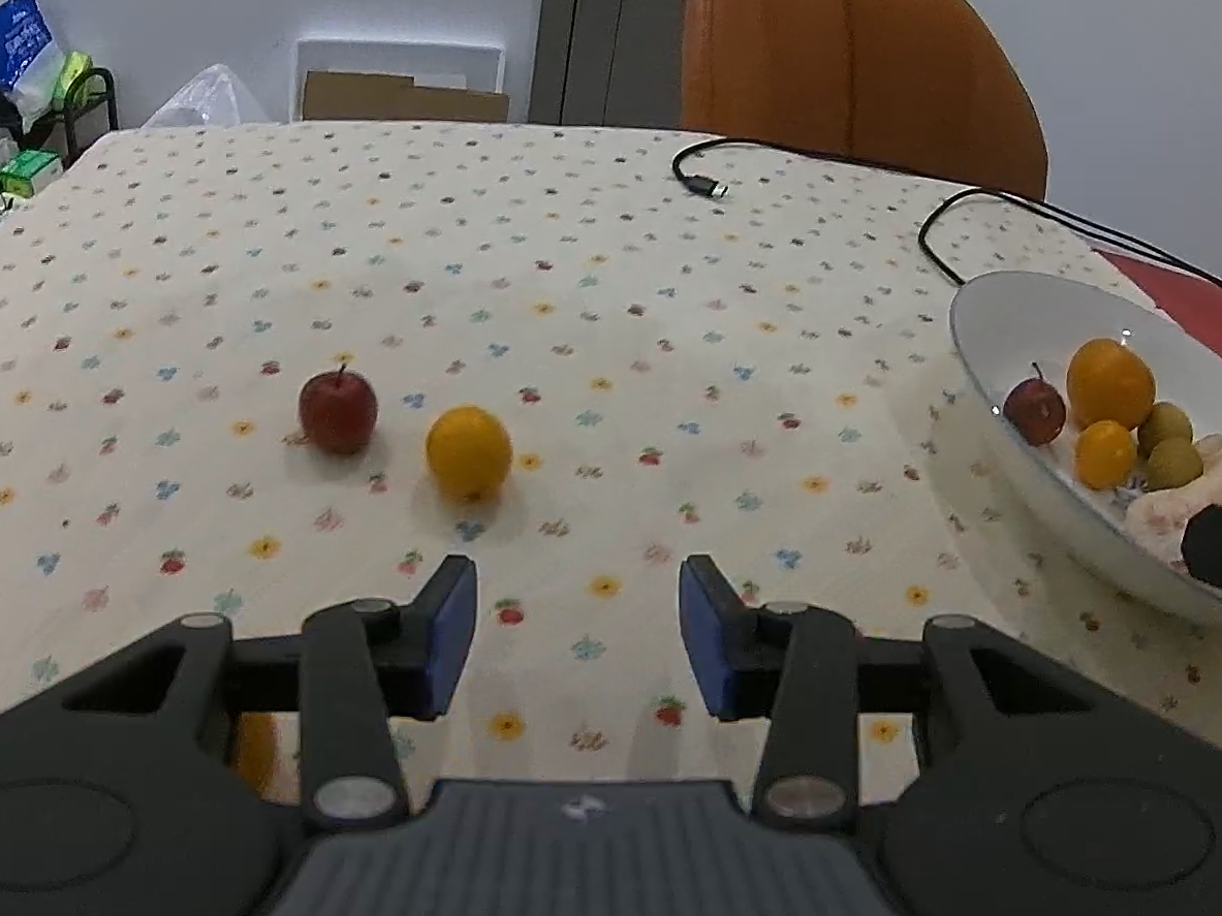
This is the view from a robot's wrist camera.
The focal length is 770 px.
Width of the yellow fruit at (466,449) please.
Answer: 2.3 cm.
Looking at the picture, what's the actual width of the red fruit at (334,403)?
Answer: 2.3 cm.
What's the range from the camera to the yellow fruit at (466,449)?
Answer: 20.5 cm.
